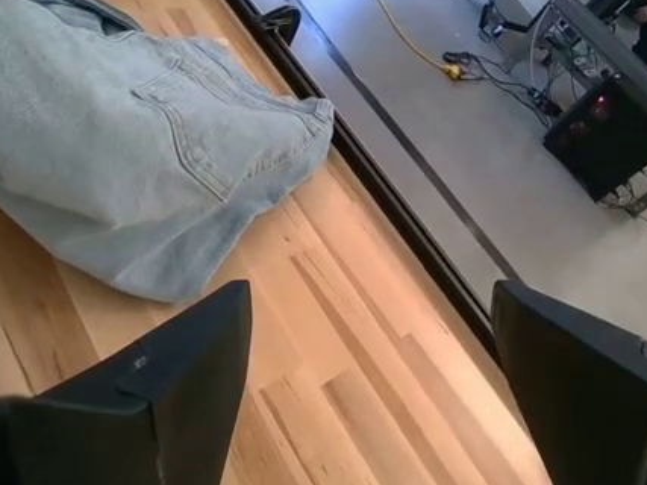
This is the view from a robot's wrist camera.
**How far are you from the blue-grey garment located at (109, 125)? Measure from the fingertips. In m, please. Number only.**
0.252

